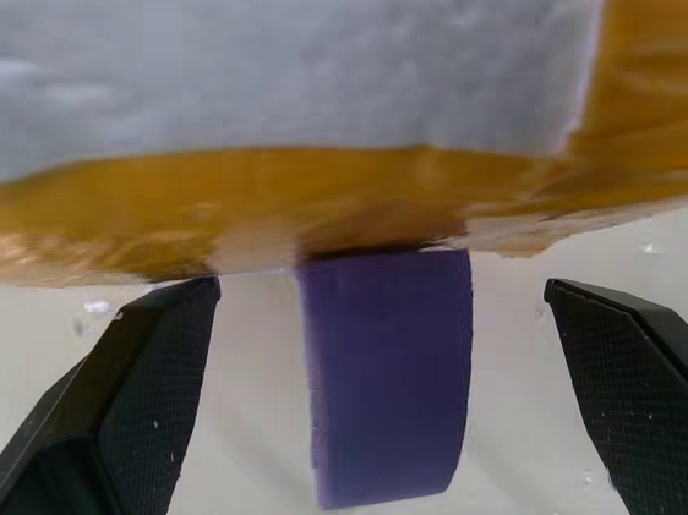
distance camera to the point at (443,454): 9.6 cm
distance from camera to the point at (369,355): 9.0 cm
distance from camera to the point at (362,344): 8.9 cm
